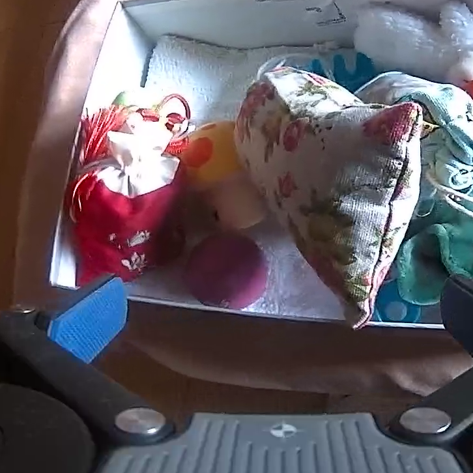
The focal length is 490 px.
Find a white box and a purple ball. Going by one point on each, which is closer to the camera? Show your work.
White box: at (287, 14), depth ≈ 31.8 cm
Purple ball: at (225, 272), depth ≈ 26.5 cm
Compare the depths: 26.5 < 31.8
Closer to the camera: purple ball
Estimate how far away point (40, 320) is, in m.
0.092
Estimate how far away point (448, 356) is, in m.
0.295
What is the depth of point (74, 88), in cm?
43.6
